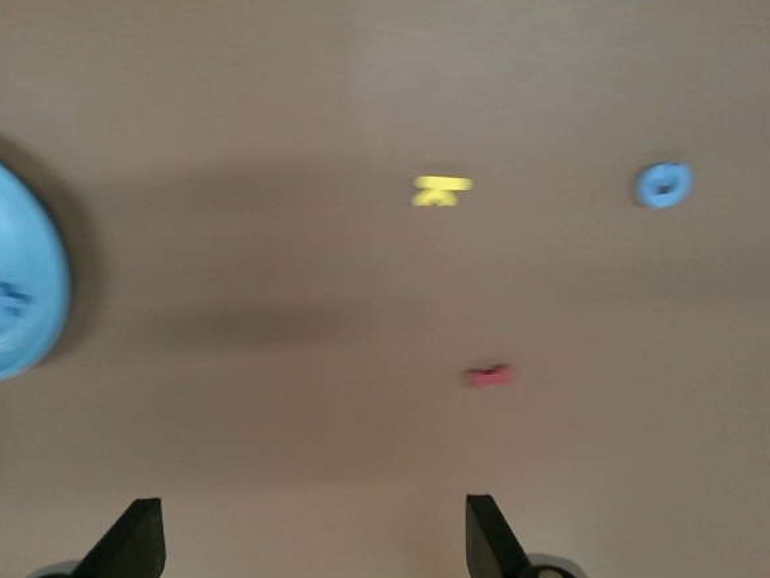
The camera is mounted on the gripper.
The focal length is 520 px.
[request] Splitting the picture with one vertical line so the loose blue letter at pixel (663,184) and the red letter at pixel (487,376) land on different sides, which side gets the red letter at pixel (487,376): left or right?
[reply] left
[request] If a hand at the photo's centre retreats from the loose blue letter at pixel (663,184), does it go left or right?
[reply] left
